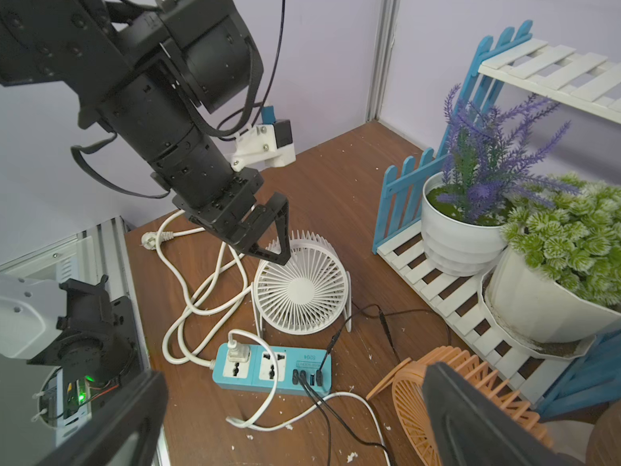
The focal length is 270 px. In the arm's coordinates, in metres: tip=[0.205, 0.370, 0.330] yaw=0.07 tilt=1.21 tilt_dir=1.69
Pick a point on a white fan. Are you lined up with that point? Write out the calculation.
White fan: pixel (301, 291)
Spot straight below the gripper: (312, 459)
Error right in the image ≈ 0.001 m
Error up in the image ≈ 0.165 m
Image right, in the arm's axes = (cos(yaw), sin(yaw)) = (cos(0.07), sin(0.07)) = (0.998, 0.070)
Image up, in the arm's axes = (-sin(yaw), cos(yaw)) = (-0.070, 0.998)
Move = error right × image right + error up × image up = 0.001 × (0.998, 0.070) + 0.165 × (-0.070, 0.998) = (-0.011, 0.165) m
New position = tip + move = (0.205, 0.370) + (-0.011, 0.165) = (0.194, 0.535) m
Distance to move = √((-0.011)² + 0.165²) = 0.165 m
Lined up (within 0.02 m)? 0.165 ≥ 0.02, so no
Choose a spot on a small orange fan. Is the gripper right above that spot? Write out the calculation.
Small orange fan: pixel (404, 377)
Spot straight below the gripper: (312, 459)
Error right in the image ≈ 0.104 m
Error up in the image ≈ 0.057 m
Image right, in the arm's axes = (cos(yaw), sin(yaw)) = (cos(0.07), sin(0.07)) = (0.998, 0.070)
Image up, in the arm's axes = (-sin(yaw), cos(yaw)) = (-0.070, 0.998)
Move = error right × image right + error up × image up = 0.104 × (0.998, 0.070) + 0.057 × (-0.070, 0.998) = (0.100, 0.064) m
New position = tip + move = (0.205, 0.370) + (0.100, 0.064) = (0.305, 0.434) m
Distance to move = √(0.100² + 0.064²) = 0.119 m
Lined up (within 0.02 m)? 0.119 ≥ 0.02, so no
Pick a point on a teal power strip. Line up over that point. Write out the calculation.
Teal power strip: pixel (248, 375)
Spot straight below the gripper: (312, 459)
Error right in the image ≈ -0.077 m
Error up in the image ≈ 0.079 m
Image right, in the arm's axes = (cos(yaw), sin(yaw)) = (cos(0.07), sin(0.07)) = (0.998, 0.070)
Image up, in the arm's axes = (-sin(yaw), cos(yaw)) = (-0.070, 0.998)
Move = error right × image right + error up × image up = -0.077 × (0.998, 0.070) + 0.079 × (-0.070, 0.998) = (-0.082, 0.073) m
New position = tip + move = (0.205, 0.370) + (-0.082, 0.073) = (0.123, 0.443) m
Distance to move = √((-0.082)² + 0.073²) = 0.110 m
Lined up before moving (within 0.02 m)? 0.110 ≥ 0.02, so no
